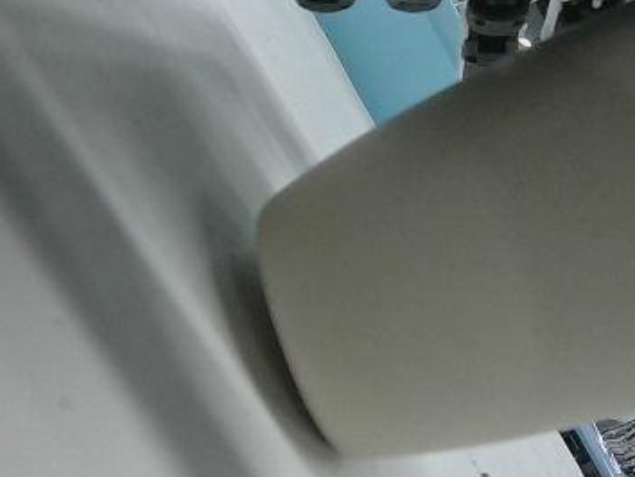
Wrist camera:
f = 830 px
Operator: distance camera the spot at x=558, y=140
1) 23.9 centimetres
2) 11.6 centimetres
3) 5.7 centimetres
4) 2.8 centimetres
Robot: 2)
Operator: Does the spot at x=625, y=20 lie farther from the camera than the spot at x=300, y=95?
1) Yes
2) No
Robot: 2)
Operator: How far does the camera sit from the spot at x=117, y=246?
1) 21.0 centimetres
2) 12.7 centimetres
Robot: 2)
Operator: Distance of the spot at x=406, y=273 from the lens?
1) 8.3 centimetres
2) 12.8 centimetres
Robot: 2)
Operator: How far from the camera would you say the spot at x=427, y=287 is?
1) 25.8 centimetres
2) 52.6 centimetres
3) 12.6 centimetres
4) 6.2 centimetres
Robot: 3)
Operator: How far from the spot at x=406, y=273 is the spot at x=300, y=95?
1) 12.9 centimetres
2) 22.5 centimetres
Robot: 2)
